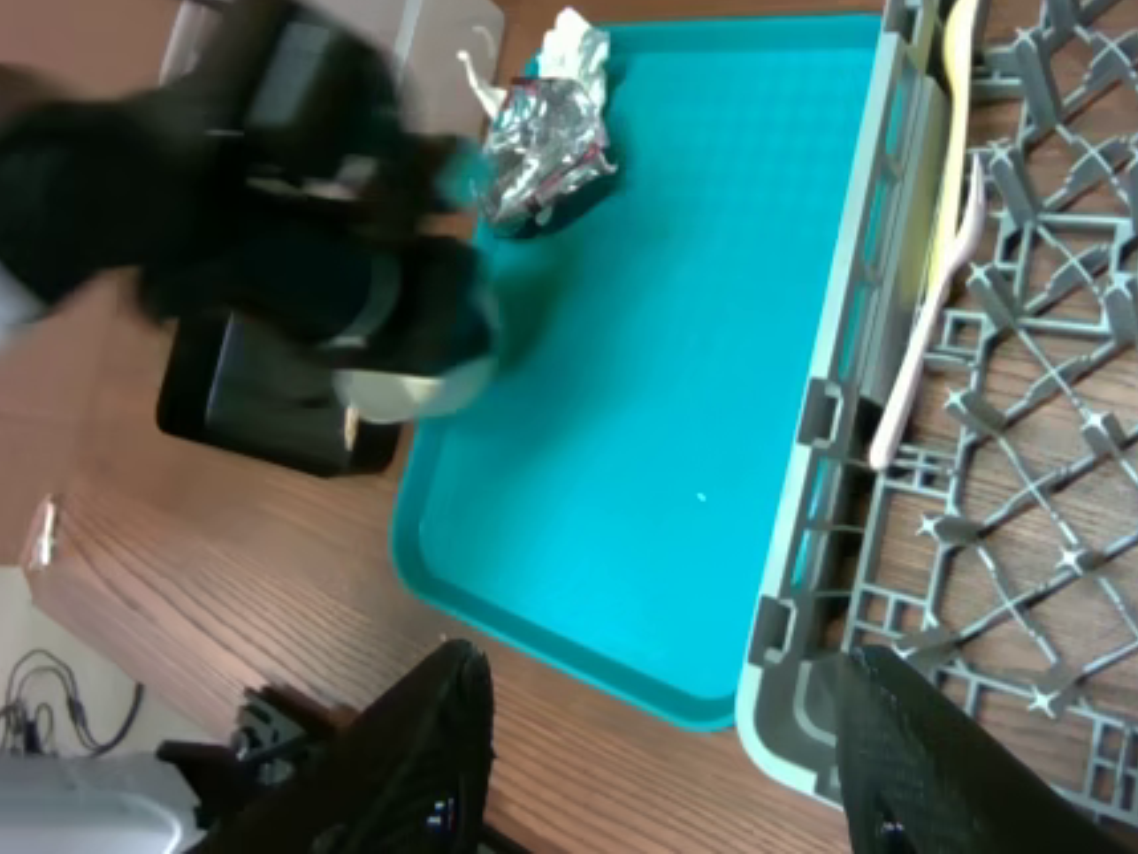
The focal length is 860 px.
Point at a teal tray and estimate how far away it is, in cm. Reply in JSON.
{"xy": [582, 526], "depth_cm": 53.9}
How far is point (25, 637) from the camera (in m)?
2.438
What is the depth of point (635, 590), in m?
0.510
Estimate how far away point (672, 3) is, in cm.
59.1
